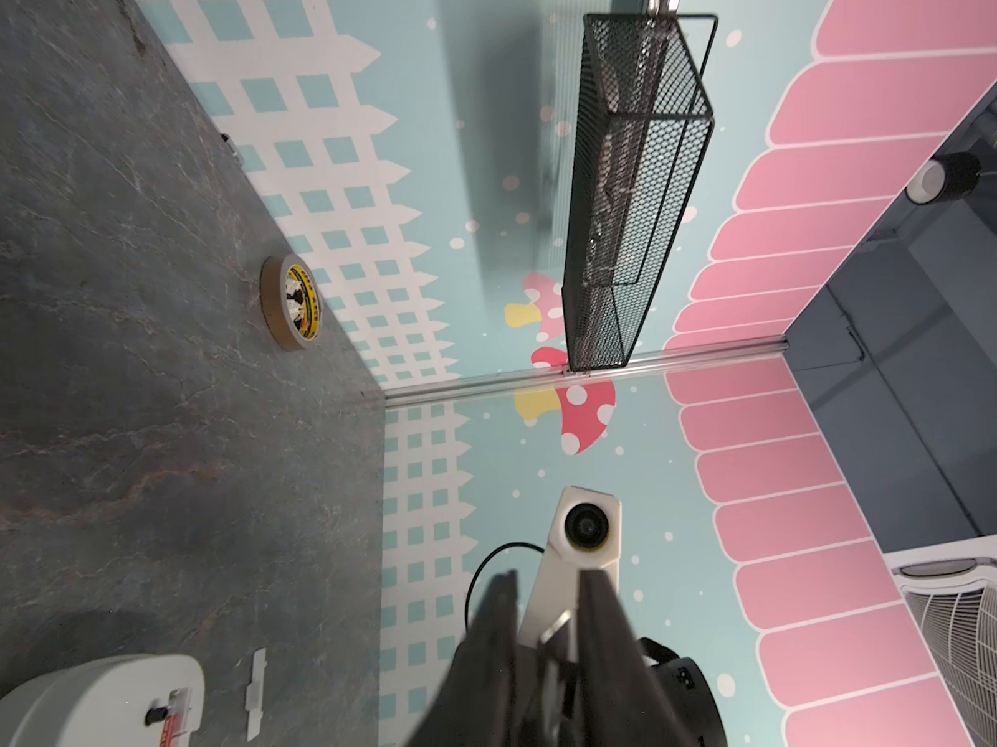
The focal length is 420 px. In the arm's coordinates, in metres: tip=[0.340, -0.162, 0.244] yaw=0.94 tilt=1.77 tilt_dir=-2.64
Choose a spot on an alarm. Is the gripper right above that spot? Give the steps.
Alarm: at (100, 695)
Spot straight below the gripper: left of the picture
Gap right in the picture ≈ -0.031 m, after correcting for the viewing angle (in raw pixels, the point is right of the landing spot)
Gap up in the picture ≈ 0.125 m
Picture right, in the arm's axes = (cos(yaw), sin(yaw)) = (cos(0.94), sin(0.94)) = (0.590, 0.808)
Picture up, in the arm's axes = (-sin(yaw), cos(yaw)) = (-0.808, 0.590)
Move = gap right · picture right + gap up · picture up = -0.031 · (0.590, 0.808) + 0.125 · (-0.808, 0.590) = (-0.119, 0.049) m
Goal = tip + move = (0.340, -0.162) + (-0.119, 0.049) = (0.221, -0.113) m
Length of the move = √((-0.119)² + 0.049²) = 0.129 m
Lined up (within 0.02 m)? 0.129 ≥ 0.02, so no
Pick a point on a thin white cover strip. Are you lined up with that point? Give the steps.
Thin white cover strip: at (256, 691)
Spot straight below the gripper: left of the picture
Gap right in the picture ≈ -0.046 m, after correcting for the viewing angle (in raw pixels, the point is right of the landing spot)
Gap up in the picture ≈ 0.314 m
Picture right, in the arm's axes = (cos(yaw), sin(yaw)) = (cos(0.94), sin(0.94)) = (0.590, 0.808)
Picture up, in the arm's axes = (-sin(yaw), cos(yaw)) = (-0.808, 0.590)
Move = gap right · picture right + gap up · picture up = -0.046 · (0.590, 0.808) + 0.314 · (-0.808, 0.590) = (-0.281, 0.148) m
Goal = tip + move = (0.340, -0.162) + (-0.281, 0.148) = (0.059, -0.014) m
Length of the move = √((-0.281)² + 0.148²) = 0.318 m
Lined up (within 0.02 m)? 0.318 ≥ 0.02, so no
